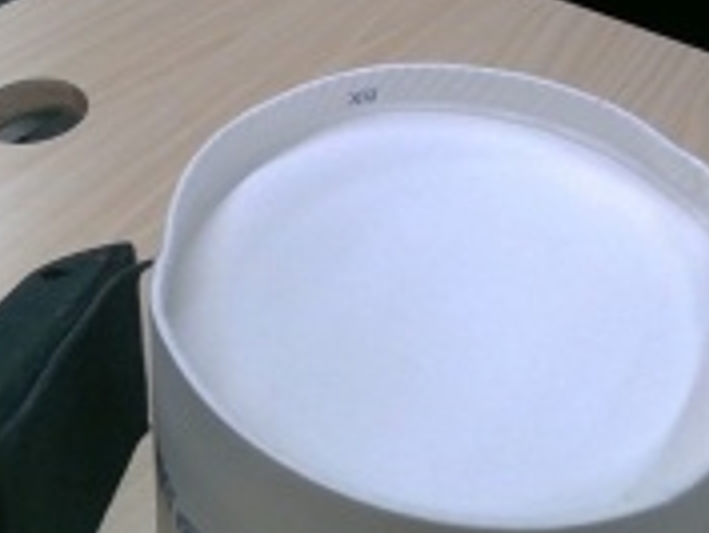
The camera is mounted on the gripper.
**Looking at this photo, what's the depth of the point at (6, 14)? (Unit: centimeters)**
approximately 44.5 centimeters

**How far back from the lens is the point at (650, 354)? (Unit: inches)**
approximately 3.2 inches

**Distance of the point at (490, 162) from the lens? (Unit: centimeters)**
approximately 9.7 centimeters

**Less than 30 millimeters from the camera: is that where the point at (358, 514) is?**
no

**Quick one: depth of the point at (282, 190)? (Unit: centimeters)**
approximately 9.2 centimeters

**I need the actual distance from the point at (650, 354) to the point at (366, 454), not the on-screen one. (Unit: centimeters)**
approximately 2.9 centimeters

